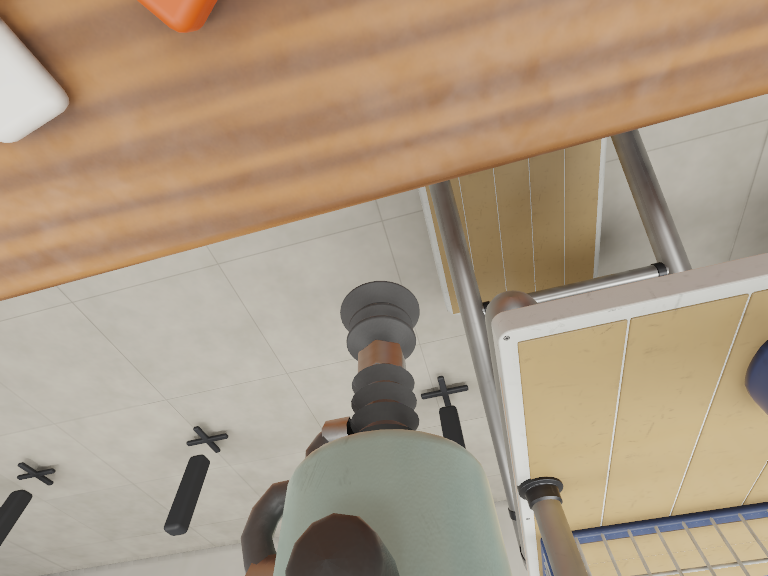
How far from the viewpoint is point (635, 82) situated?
394mm

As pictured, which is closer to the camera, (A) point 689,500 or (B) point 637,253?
(A) point 689,500

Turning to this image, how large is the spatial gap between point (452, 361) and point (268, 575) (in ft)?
5.688

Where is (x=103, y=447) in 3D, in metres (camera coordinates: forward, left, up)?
(2.041, 1.443, -0.821)

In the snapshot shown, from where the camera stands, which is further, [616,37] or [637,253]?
[637,253]

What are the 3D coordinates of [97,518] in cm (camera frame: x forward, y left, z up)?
(249.2, 180.0, -144.8)

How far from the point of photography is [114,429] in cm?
195.4

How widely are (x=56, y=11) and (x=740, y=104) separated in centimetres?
156.8

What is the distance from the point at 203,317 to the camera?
1549mm

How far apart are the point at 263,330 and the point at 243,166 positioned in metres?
1.255

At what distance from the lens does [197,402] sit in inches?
73.01

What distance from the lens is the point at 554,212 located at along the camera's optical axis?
46.27 inches

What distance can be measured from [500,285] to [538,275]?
12.6cm

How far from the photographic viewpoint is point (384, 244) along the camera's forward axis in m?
1.382

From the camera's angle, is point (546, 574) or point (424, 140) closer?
point (424, 140)

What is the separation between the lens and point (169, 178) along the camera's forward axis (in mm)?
435

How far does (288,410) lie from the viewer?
6.282ft

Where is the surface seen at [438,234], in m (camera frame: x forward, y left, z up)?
(1.206, -0.166, 0.163)

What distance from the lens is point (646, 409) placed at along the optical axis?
1.255 ft

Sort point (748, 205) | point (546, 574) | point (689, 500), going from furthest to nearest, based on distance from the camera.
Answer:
1. point (748, 205)
2. point (546, 574)
3. point (689, 500)

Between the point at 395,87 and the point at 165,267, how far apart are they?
1.291 meters

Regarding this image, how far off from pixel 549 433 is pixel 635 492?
7.51 inches

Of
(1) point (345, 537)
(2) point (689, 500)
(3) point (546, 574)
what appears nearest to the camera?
(1) point (345, 537)
